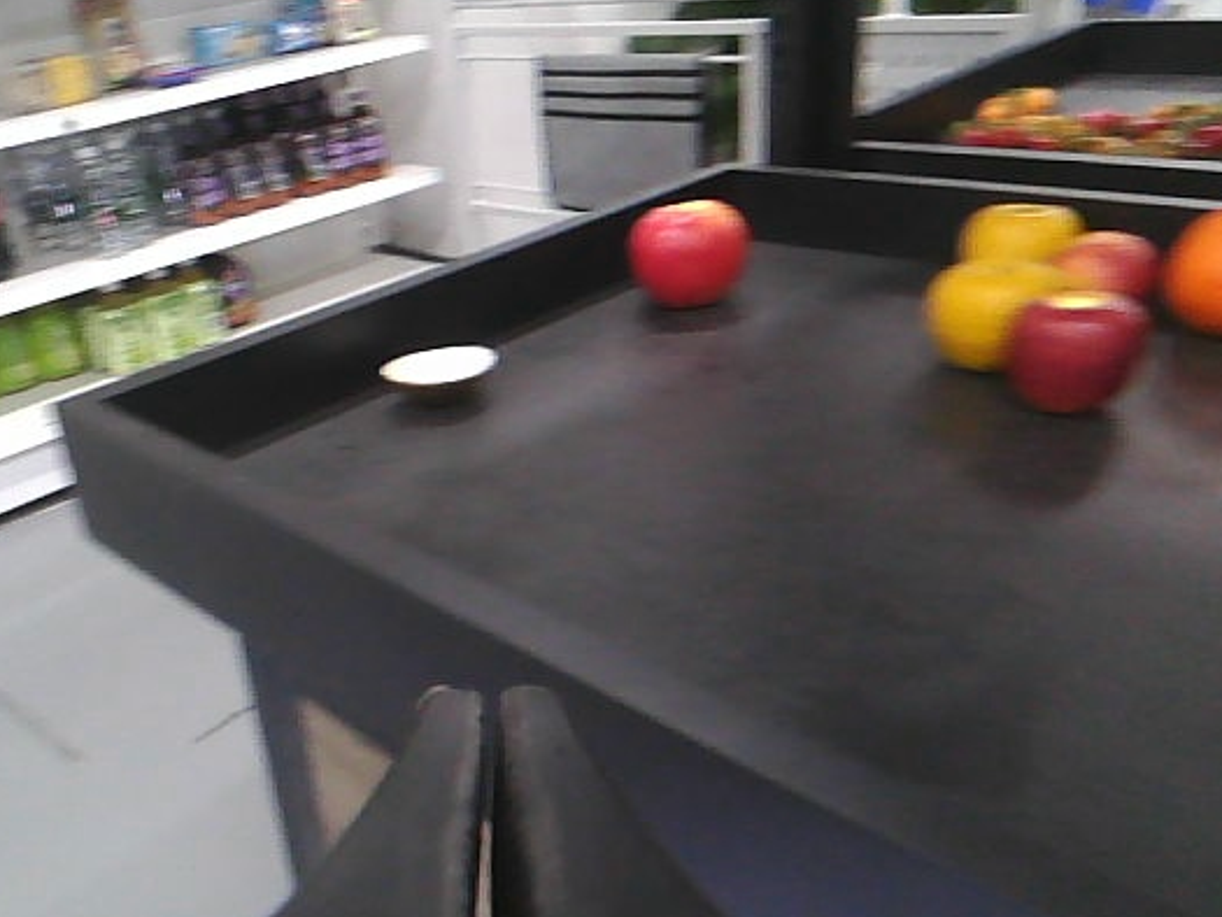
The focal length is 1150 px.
<question>Quick check: width of the red apple at [687, 245]?</question>
<answer>Roughly 9.8 cm</answer>
<question>At what distance from the camera does the red apple at [687, 245] appear?</question>
<answer>Roughly 96.6 cm</answer>
